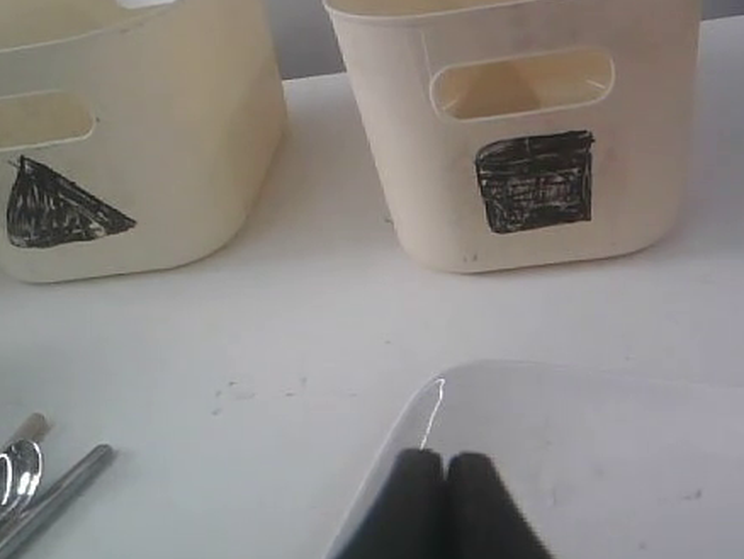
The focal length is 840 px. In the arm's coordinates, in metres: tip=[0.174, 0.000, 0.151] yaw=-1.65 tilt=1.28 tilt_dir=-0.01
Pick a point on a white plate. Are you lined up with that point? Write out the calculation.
White plate: pixel (717, 524)
Going straight down, the gripper lands: below the picture
Offset right in the picture ≈ 0.071 m
Offset up in the picture ≈ 0.119 m
Picture right, in the arm's axes = (cos(yaw), sin(yaw)) = (cos(-1.65), sin(-1.65)) = (-0.079, -0.997)
Picture up, in the arm's axes = (-sin(yaw), cos(yaw)) = (0.997, -0.079)
Move = offset right * picture right + offset up * picture up = 0.071 * (-0.079, -0.997) + 0.119 * (0.997, -0.079) = (0.113, -0.080) m
Goal = tip + move = (0.174, 0.000) + (0.113, -0.080) = (0.287, -0.080) m
Length of the move = sqrt(0.113^2 + (-0.080)^2) = 0.138 m
Lined up (within 0.02 m)? 0.138 >= 0.02, so no
